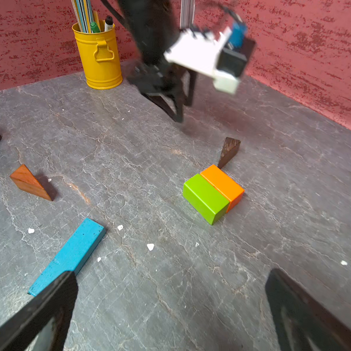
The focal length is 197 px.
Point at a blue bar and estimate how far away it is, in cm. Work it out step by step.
Location: (70, 256)
Edges: (57, 253), (80, 270)
Apparent size = √((80 - 57)² + (270 - 253)²) = 29 px
Actual size ≈ 3.3 cm
Depth = focal length · actual size / apparent size = 197 · 3.3 / 29 = 22.4 cm
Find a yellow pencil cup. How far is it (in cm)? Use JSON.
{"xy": [100, 57], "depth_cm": 44.4}
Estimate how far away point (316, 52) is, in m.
0.439
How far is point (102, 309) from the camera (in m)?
0.208
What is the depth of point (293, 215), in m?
0.285
